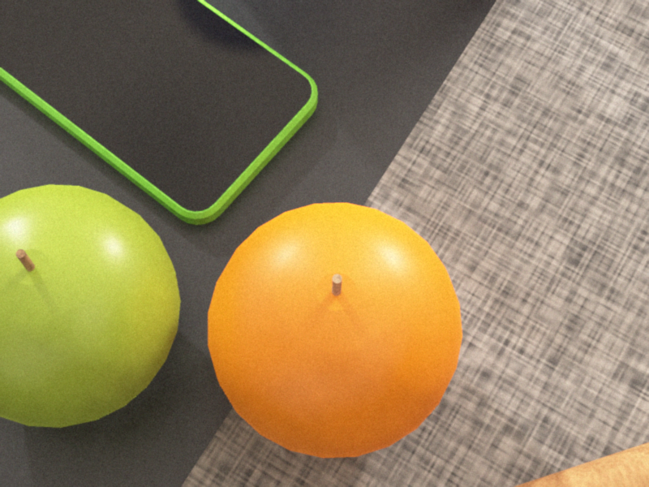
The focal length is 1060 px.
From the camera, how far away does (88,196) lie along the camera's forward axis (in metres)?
0.306

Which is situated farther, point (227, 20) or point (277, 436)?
point (227, 20)

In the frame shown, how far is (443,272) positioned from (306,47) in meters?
0.125

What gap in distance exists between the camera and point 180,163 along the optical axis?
0.362m

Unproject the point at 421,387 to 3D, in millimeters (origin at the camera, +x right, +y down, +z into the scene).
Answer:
(26, 39, 288)

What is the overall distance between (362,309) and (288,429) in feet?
0.131

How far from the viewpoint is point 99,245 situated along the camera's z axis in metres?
0.293

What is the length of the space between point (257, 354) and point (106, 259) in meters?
0.050

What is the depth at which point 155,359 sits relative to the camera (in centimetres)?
30.6

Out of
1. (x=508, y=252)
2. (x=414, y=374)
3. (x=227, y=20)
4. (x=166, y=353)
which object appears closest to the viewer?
(x=414, y=374)

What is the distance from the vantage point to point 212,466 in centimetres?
33.2

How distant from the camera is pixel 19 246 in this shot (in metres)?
0.289

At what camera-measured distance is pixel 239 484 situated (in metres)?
0.330

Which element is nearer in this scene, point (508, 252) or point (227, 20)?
point (508, 252)

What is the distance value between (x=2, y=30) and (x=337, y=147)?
128 mm

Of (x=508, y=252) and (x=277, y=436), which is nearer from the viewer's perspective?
(x=277, y=436)

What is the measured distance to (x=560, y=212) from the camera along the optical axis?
14.35 inches

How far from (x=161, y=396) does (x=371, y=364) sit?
0.091 m

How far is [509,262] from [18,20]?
195mm

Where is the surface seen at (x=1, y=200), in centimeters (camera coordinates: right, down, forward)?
(-9.3, -1.2, 30.5)

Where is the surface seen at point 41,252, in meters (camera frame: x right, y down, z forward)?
(-0.077, 0.002, 0.288)

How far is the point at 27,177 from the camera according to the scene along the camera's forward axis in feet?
1.210

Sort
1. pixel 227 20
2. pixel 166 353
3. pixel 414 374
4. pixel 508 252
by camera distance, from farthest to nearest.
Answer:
pixel 227 20
pixel 508 252
pixel 166 353
pixel 414 374
